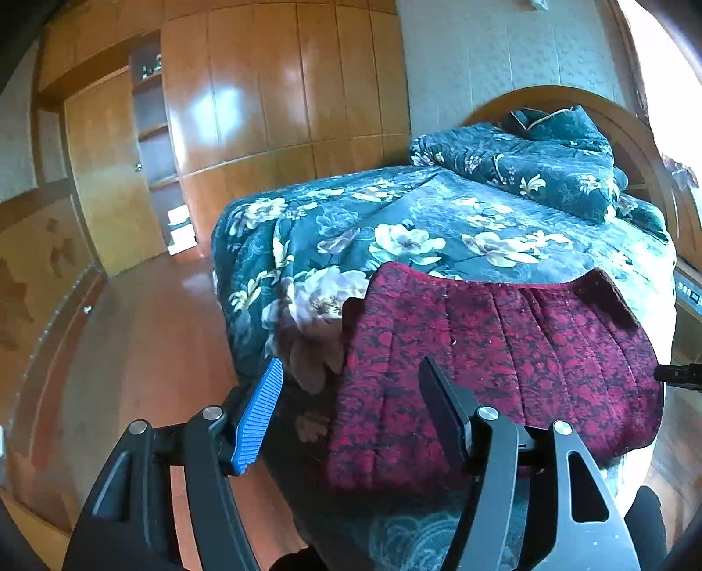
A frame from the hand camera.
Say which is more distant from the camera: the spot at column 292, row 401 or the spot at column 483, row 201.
the spot at column 483, row 201

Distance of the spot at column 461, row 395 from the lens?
8 centimetres.

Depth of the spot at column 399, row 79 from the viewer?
Estimated at 200 centimetres.

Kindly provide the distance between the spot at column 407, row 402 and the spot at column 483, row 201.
Roughly 90 centimetres.

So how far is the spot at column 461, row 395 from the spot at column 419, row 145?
Roughly 154 centimetres.

